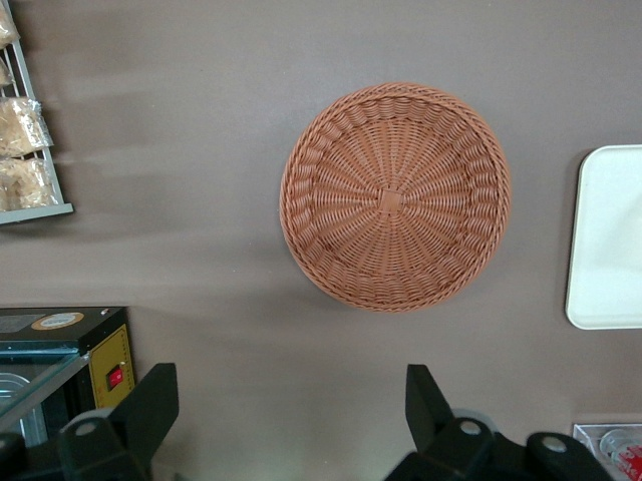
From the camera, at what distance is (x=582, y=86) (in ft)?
1.684

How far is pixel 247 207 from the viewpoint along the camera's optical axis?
557mm

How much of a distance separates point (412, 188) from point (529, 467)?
46.3cm

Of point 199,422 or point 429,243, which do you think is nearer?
point 429,243

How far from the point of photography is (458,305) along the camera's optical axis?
580 mm

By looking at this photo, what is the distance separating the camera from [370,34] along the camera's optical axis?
506 millimetres

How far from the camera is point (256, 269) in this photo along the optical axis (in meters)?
0.576

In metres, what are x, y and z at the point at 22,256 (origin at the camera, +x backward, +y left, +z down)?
(-0.578, 0.451, 0.015)

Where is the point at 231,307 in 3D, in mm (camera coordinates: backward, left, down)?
(-589, 140, 93)

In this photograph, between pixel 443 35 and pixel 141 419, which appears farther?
pixel 443 35

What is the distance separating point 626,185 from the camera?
537 millimetres

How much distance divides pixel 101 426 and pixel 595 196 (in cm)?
63.0

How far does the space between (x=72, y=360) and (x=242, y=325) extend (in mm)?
221

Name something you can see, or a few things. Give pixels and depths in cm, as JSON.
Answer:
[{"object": "tray", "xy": [607, 241], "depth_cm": 55.3}, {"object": "basket", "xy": [394, 195], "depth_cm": 53.6}]

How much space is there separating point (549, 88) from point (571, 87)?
1.13 inches

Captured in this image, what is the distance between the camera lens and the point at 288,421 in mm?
628

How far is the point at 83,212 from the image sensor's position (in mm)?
563
